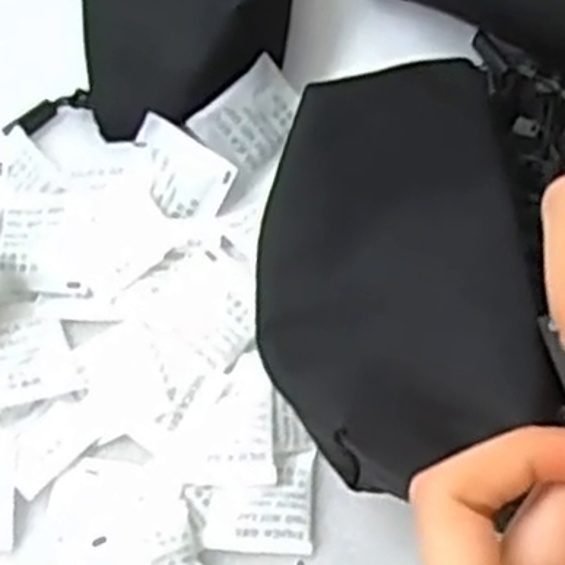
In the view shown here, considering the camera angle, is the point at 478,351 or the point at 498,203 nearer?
the point at 478,351

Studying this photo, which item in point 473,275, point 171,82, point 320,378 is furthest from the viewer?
point 171,82

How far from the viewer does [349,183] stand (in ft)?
1.202

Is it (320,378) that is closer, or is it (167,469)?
(320,378)

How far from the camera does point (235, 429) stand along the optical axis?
1.247ft

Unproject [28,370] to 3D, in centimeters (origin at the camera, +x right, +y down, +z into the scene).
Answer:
(-10.1, 3.5, 39.1)

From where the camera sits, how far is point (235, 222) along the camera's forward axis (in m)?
0.401

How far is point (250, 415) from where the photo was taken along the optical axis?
0.380 m

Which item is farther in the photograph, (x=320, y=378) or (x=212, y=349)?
(x=212, y=349)

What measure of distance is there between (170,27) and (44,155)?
74 mm

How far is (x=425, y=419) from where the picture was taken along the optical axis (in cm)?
30.9

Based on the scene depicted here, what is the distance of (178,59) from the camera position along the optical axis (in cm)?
39.7

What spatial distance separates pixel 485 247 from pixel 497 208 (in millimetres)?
18

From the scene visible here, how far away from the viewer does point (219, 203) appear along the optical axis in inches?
15.69

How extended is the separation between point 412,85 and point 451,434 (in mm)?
149

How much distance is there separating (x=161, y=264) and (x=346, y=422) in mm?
126

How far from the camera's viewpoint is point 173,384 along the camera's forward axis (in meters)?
0.382

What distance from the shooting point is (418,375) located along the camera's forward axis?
32.8 centimetres

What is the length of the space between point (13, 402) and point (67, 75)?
5.51 inches

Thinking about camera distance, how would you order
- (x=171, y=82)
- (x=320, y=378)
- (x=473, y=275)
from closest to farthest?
(x=320, y=378), (x=473, y=275), (x=171, y=82)

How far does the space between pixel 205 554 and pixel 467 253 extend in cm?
15.2

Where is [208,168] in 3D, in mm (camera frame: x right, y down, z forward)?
(-30, -45, 398)

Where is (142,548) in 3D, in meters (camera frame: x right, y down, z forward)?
(-0.053, 0.100, 0.371)
